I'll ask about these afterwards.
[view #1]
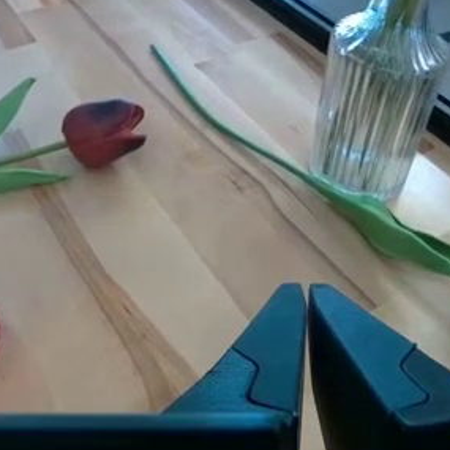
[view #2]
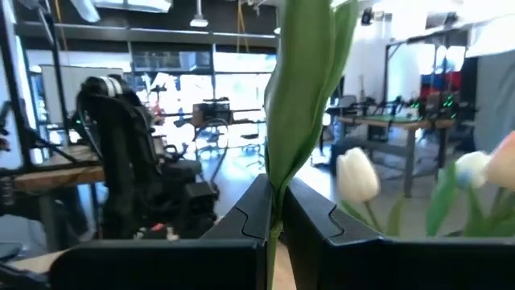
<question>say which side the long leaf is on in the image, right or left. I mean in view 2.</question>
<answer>Right.</answer>
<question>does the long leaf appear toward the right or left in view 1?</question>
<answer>Right.</answer>
